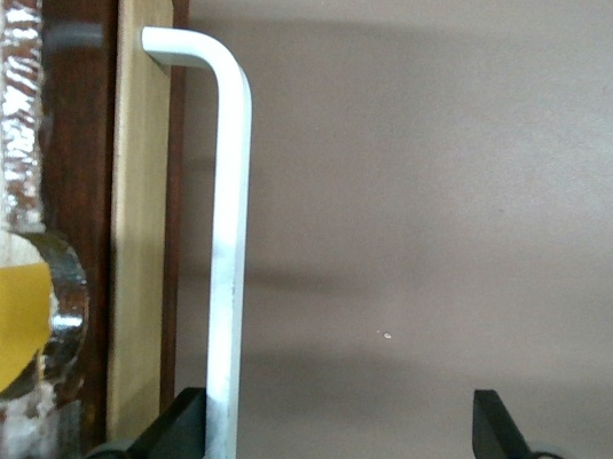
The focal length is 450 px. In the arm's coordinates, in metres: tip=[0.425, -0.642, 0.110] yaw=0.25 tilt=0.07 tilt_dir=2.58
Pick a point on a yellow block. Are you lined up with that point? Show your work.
Yellow block: pixel (24, 283)
Going straight down, the gripper lands at: (363, 335)
Error right in the picture: about -0.073 m
Error up in the picture: about 0.056 m
Picture right, in the arm's axes = (cos(yaw), sin(yaw)) = (cos(0.25), sin(0.25)) = (0.969, 0.247)
Picture up, in the arm's axes = (-sin(yaw), cos(yaw)) = (-0.247, 0.969)
Move = error right * picture right + error up * picture up = -0.073 * (0.969, 0.247) + 0.056 * (-0.247, 0.969) = (-0.085, 0.036) m
Target = tip + move = (0.425, -0.642) + (-0.085, 0.036) = (0.340, -0.606) m
Length of the move = sqrt((-0.085)^2 + 0.036^2) = 0.092 m
Lined up (within 0.02 m)? 0.092 >= 0.02, so no
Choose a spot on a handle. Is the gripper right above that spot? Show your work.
Handle: pixel (172, 46)
Going straight down, the gripper lands at: (363, 335)
Error right in the picture: about -0.048 m
Error up in the picture: about 0.126 m
Picture right, in the arm's axes = (cos(yaw), sin(yaw)) = (cos(0.25), sin(0.25)) = (0.969, 0.247)
Picture up, in the arm's axes = (-sin(yaw), cos(yaw)) = (-0.247, 0.969)
Move = error right * picture right + error up * picture up = -0.048 * (0.969, 0.247) + 0.126 * (-0.247, 0.969) = (-0.078, 0.110) m
Target = tip + move = (0.425, -0.642) + (-0.078, 0.110) = (0.347, -0.532) m
Length of the move = sqrt((-0.078)^2 + 0.110^2) = 0.135 m
Lined up (within 0.02 m)? 0.135 >= 0.02, so no
